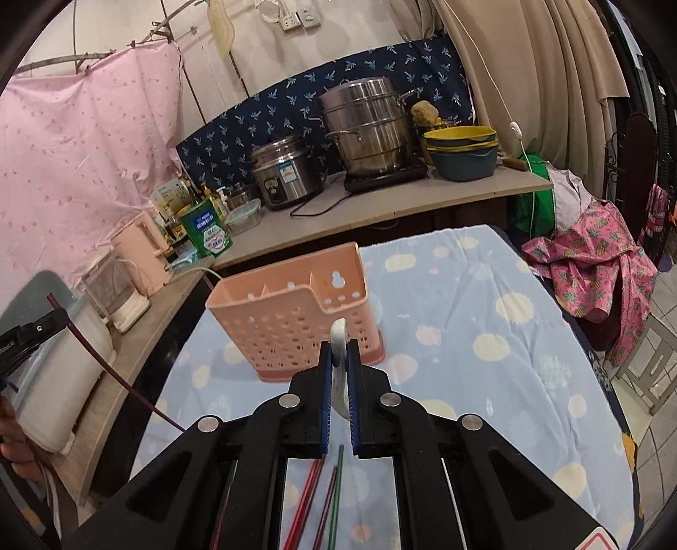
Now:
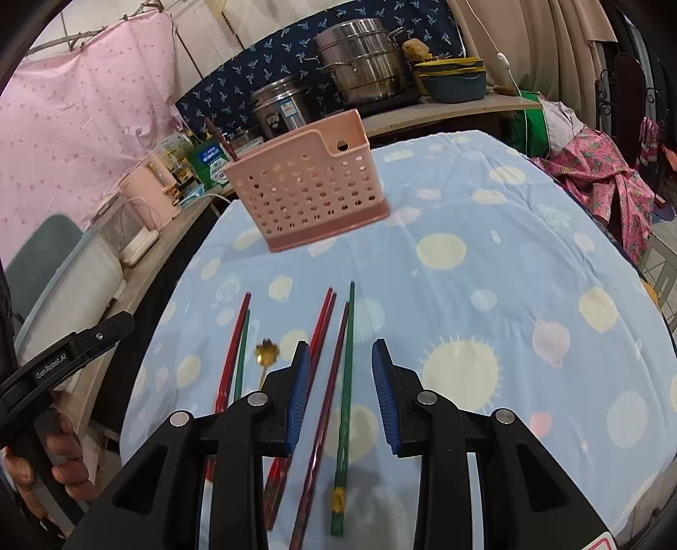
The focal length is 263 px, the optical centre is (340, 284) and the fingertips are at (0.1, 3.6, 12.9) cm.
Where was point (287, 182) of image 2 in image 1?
[275, 331]
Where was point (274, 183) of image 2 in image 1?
[262, 330]
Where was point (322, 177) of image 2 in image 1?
[313, 330]
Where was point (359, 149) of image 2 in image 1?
[356, 305]
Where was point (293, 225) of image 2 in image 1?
[282, 365]
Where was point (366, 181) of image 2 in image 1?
[361, 333]
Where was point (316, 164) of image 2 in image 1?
[307, 319]
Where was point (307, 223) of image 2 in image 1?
[297, 365]
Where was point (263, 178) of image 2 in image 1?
[250, 324]
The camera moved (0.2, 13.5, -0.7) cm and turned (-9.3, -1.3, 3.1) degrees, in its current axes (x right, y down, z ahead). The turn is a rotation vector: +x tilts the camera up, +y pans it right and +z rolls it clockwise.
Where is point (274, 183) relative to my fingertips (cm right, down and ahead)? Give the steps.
Same point in image 1: (262, 330)
Lens distortion: too large to triangulate
Estimated depth ≈ 30.4 cm
Right of the camera ≈ -8.2 cm
Down from the camera ≈ -12.5 cm
Offset = (right, down, depth) - fingertips = (-8.2, -12.5, 30.4) - (0.1, 3.6, 12.9) = (-8.3, -16.1, 17.5) cm
Between the fingers? no
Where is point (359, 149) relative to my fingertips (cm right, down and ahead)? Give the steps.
Same point in image 1: (356, 305)
Lens distortion: too large to triangulate
Estimated depth ≈ 28.0 cm
Right of the camera ≈ 2.3 cm
Down from the camera ≈ -15.9 cm
Offset = (right, down, depth) - fingertips = (2.3, -15.9, 28.0) - (0.1, 3.6, 12.9) = (2.2, -19.5, 15.1) cm
Between the fingers? no
